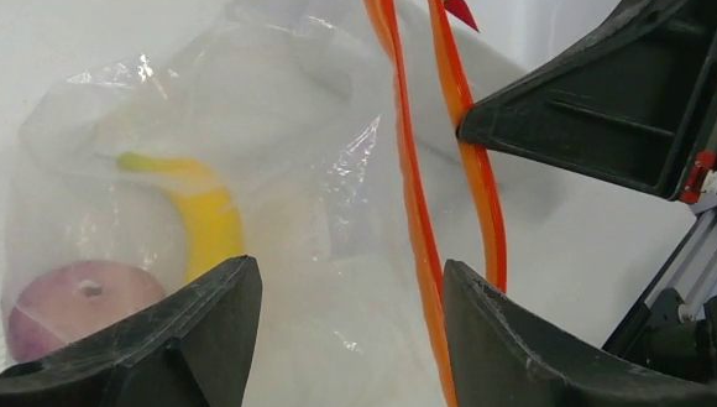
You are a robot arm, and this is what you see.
Q: Camera-wise, the yellow banana at pixel (x=207, y=217) or the spot at pixel (x=610, y=166), which is closer? Reply in plain English.
A: The nearer one is the spot at pixel (x=610, y=166).
Q: Say whether the spot at pixel (x=166, y=318) is located less than 6 inches from the camera that shot this. Answer yes or no.
A: Yes.
Q: If you measured from the camera, how much farther would the spot at pixel (x=25, y=30) be than the spot at pixel (x=220, y=396)? (in inches) Reply in plain English.
A: by 9.9 inches
Q: Where along the depth axis is the spot at pixel (x=85, y=40), counting from the camera? (in inches) Reply in plain English.
A: 15.2 inches, roughly.
Q: Say the depth of the spot at pixel (x=488, y=56). (in inches) Reply in plain English.
A: About 14.8 inches from the camera.
